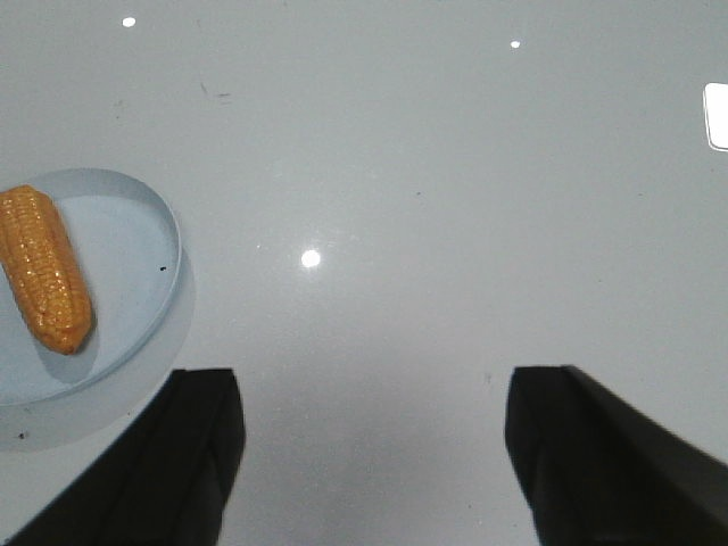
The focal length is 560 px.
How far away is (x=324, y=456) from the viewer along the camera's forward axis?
33.0cm

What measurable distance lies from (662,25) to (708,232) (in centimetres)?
23.2

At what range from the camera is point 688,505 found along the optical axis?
0.224 feet

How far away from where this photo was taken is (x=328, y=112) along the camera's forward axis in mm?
480

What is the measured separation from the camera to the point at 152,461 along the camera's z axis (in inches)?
3.26

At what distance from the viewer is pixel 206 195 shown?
0.44 m

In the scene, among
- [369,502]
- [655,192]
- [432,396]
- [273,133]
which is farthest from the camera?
[273,133]

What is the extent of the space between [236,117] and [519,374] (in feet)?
1.39

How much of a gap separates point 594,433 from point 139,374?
330 mm

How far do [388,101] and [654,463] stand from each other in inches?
17.28

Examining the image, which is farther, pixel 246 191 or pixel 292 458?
pixel 246 191

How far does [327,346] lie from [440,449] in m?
0.10

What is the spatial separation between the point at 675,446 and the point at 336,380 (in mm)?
285

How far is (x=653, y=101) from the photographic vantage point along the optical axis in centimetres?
46.9

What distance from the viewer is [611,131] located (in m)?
0.45

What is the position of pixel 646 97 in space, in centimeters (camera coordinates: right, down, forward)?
(23.9, -13.6, 47.2)

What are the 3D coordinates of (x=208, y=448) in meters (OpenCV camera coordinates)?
(-0.024, 0.030, 0.090)

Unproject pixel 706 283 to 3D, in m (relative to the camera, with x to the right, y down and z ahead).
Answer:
(0.232, 0.016, 0.379)

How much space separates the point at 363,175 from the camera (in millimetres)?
441

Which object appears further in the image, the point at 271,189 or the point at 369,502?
the point at 271,189

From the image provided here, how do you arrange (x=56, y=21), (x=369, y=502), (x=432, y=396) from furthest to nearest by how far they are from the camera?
(x=56, y=21)
(x=432, y=396)
(x=369, y=502)

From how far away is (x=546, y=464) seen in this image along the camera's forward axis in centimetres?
8.8

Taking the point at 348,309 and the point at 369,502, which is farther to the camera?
the point at 348,309
